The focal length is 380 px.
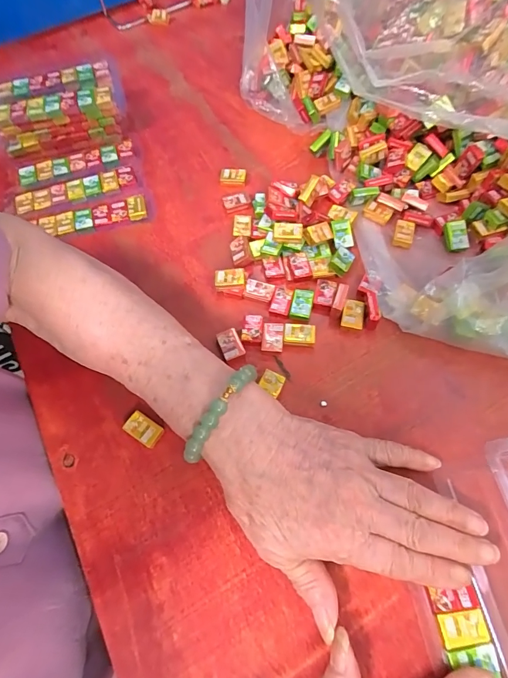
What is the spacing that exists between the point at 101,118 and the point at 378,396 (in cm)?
39.7

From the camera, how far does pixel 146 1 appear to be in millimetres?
552

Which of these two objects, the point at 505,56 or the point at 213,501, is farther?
the point at 505,56

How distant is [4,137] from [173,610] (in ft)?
1.517

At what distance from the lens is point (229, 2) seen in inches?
22.06

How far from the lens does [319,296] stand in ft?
1.054

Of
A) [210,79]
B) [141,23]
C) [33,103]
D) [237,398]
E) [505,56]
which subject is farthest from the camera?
[141,23]

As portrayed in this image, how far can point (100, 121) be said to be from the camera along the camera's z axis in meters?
0.409

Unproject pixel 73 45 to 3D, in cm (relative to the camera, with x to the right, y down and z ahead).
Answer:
(-25.0, -40.5, 52.7)

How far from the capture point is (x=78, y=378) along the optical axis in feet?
0.992

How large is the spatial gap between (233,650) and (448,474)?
6.89 inches

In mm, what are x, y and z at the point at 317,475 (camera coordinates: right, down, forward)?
(37, 79, 222)

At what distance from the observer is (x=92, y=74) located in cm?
41.1

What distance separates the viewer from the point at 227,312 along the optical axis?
0.328 metres

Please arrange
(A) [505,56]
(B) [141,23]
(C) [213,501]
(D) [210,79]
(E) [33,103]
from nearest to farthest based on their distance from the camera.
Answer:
(C) [213,501]
(A) [505,56]
(E) [33,103]
(D) [210,79]
(B) [141,23]

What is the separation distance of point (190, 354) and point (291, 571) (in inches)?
5.61

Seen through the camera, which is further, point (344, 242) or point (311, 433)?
point (344, 242)

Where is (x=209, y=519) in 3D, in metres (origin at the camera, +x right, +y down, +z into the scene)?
(-0.030, 0.121, 0.256)

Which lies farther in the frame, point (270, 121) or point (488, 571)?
point (270, 121)

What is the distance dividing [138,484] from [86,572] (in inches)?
2.31

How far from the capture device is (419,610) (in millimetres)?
230

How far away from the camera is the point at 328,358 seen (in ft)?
0.994

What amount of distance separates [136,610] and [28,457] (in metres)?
0.123
